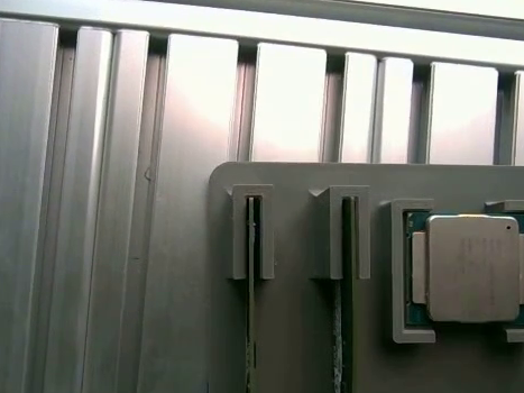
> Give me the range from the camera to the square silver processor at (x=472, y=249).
17.5 cm.
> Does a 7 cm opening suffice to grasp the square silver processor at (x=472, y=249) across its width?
Yes.
